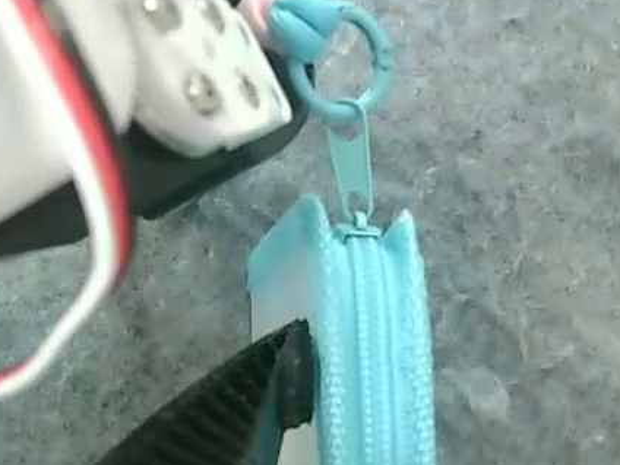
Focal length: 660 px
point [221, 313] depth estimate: 221 mm.
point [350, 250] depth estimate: 147 mm.
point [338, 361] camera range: 137 mm.
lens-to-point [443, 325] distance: 228 mm.
